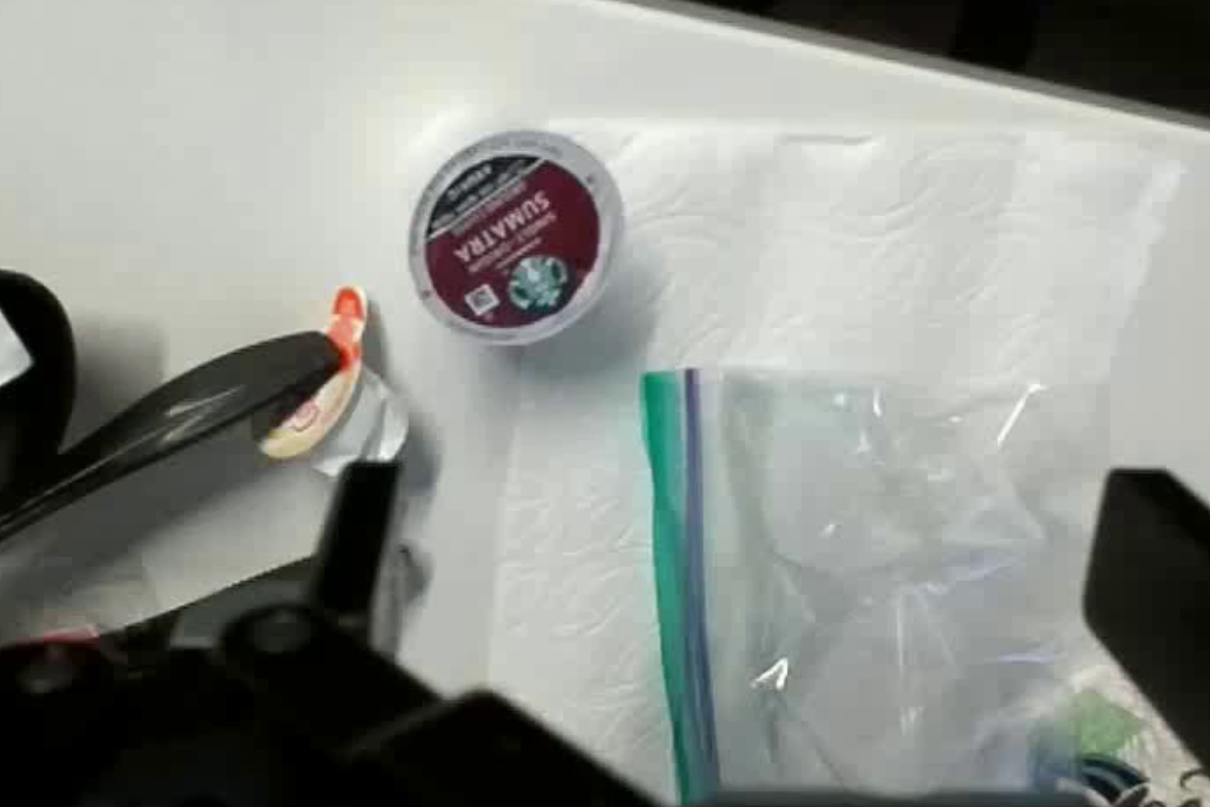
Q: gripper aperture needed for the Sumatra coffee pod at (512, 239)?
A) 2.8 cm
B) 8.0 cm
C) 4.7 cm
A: C) 4.7 cm
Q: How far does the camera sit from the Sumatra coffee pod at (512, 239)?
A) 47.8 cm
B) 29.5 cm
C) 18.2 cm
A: B) 29.5 cm
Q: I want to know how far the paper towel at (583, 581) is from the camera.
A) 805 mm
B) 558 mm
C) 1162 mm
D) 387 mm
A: D) 387 mm
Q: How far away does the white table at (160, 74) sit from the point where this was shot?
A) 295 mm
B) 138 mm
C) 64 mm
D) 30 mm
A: A) 295 mm
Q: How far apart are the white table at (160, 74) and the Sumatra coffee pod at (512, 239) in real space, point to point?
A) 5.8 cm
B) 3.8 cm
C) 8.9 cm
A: C) 8.9 cm
